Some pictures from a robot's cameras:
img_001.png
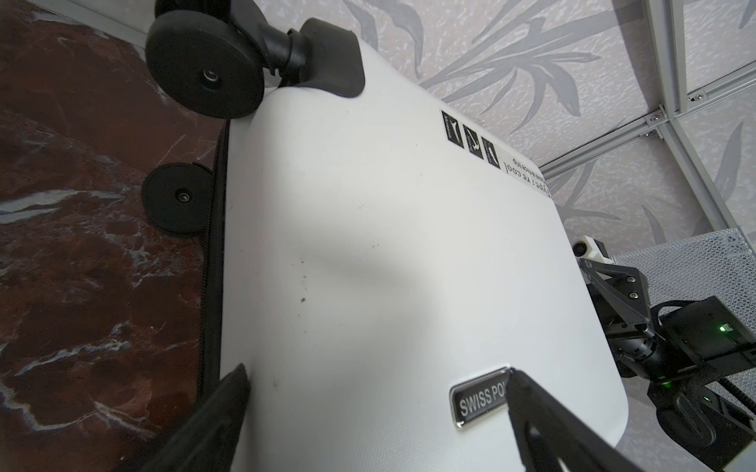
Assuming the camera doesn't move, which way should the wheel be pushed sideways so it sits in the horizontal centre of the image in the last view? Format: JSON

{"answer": "right"}

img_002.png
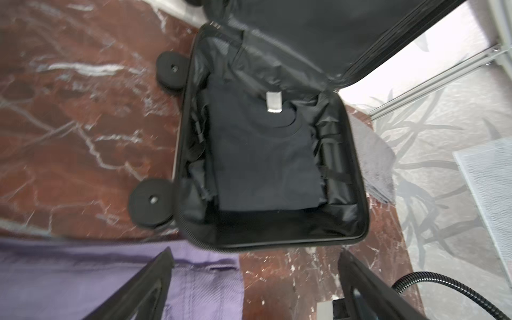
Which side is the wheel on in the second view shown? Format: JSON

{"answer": "left"}

